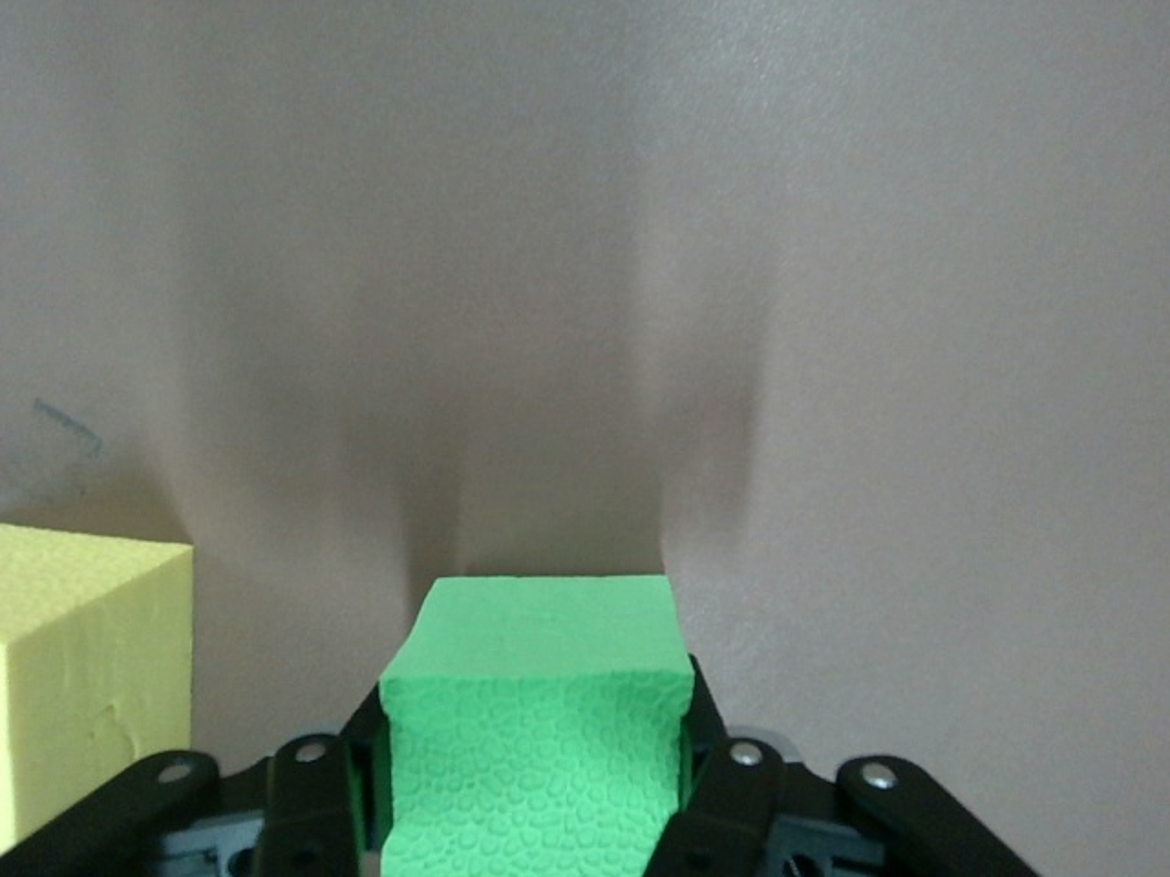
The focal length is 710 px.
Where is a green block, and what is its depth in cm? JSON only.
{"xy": [536, 722], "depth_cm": 13.1}
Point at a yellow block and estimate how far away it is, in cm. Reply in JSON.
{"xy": [83, 678], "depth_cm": 15.2}
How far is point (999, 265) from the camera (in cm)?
17.3
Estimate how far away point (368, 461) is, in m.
0.18
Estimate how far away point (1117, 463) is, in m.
0.18
